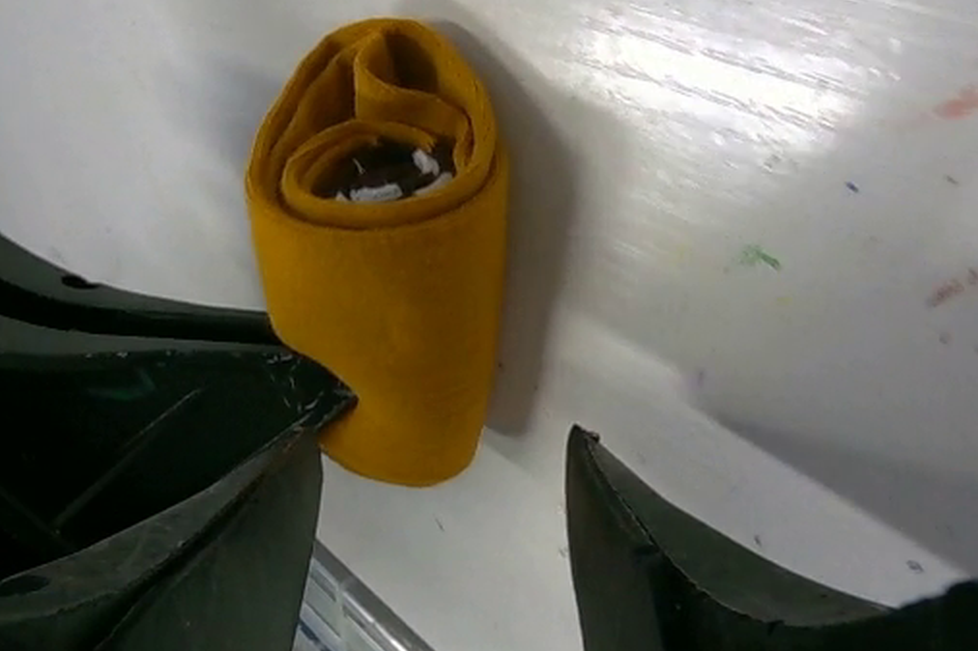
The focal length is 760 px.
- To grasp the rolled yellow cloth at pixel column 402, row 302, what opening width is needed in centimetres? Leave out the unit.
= 5.2
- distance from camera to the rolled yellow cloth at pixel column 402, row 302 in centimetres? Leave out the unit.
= 15.7
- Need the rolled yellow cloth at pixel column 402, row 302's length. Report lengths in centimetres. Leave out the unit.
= 10.7
